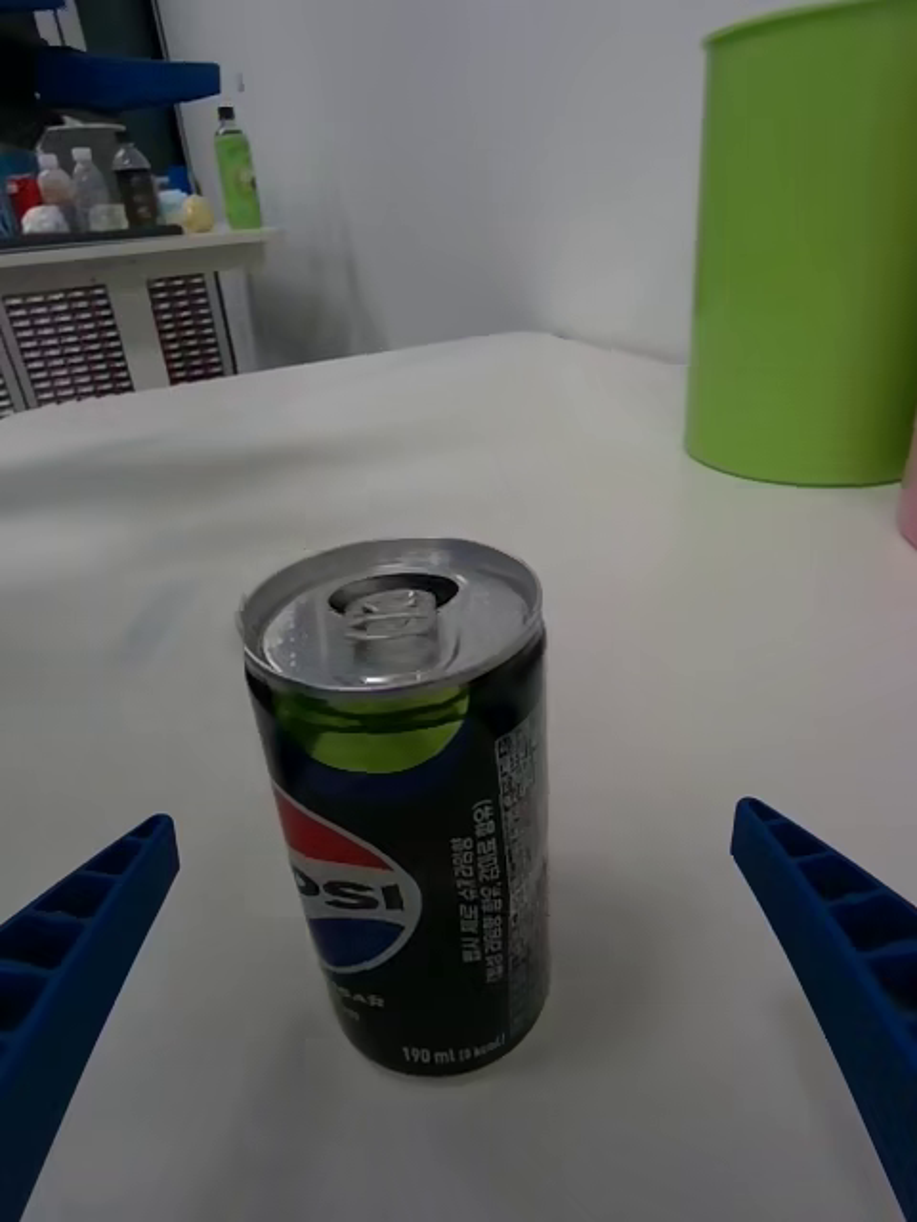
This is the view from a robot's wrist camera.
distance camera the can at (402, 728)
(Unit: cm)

11.0 cm

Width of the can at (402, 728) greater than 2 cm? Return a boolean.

true

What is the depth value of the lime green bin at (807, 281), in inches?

14.7 in

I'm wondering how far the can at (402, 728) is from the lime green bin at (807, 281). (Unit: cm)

37.2 cm

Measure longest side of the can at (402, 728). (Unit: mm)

110 mm

